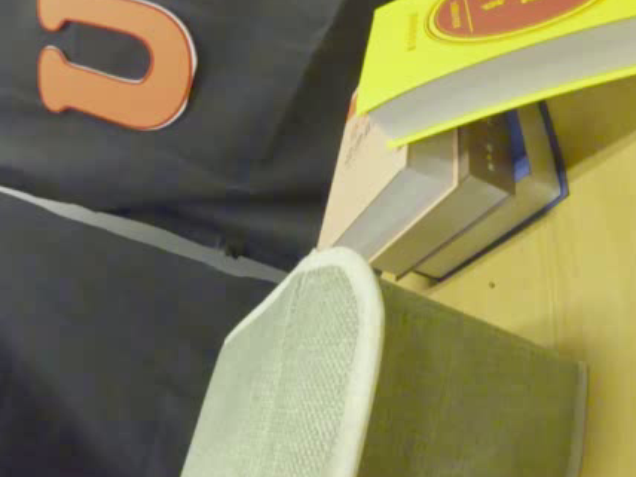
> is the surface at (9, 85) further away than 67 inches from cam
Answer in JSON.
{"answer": false}
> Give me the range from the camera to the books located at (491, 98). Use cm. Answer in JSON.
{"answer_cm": 25.4}
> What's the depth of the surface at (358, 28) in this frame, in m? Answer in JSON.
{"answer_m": 0.541}
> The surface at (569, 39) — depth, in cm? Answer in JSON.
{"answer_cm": 20.7}
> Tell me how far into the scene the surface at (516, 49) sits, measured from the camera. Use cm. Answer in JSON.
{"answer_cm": 22.2}
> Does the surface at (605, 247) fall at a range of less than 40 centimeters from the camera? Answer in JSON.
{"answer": true}
